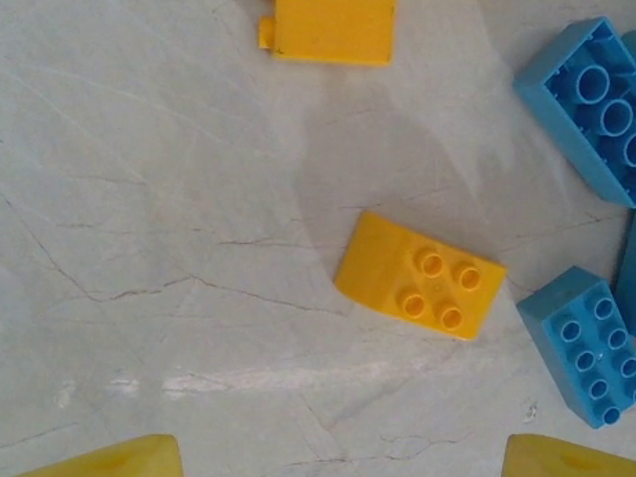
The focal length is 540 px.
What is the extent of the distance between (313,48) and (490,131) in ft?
0.25

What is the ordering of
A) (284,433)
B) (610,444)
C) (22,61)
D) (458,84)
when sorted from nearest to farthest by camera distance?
(22,61)
(458,84)
(284,433)
(610,444)

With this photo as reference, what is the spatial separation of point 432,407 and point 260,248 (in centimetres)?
10.4

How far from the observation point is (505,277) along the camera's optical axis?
0.22 meters

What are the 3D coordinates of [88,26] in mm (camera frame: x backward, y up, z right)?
(-174, 66, -72)

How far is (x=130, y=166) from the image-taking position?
18.6 cm

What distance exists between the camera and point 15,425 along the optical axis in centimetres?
19.9

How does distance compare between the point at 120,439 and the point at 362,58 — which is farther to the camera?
the point at 120,439

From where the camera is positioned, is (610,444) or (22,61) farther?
(610,444)

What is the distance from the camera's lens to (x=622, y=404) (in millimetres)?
224

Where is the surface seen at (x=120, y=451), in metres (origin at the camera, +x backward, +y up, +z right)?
(-0.083, -0.033, -0.030)

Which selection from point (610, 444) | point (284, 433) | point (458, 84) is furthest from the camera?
point (610, 444)

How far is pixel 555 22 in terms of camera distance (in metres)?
0.20

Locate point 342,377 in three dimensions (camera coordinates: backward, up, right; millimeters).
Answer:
(-219, -57, 10)

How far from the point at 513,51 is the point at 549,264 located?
87 millimetres

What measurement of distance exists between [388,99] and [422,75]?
0.051ft

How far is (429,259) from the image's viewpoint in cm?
19.3

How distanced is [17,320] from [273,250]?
0.304 ft

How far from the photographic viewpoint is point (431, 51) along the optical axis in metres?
0.20

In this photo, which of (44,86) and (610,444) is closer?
(44,86)

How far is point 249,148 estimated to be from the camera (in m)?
0.19

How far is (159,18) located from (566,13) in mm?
146

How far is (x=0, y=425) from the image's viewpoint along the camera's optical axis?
198 mm
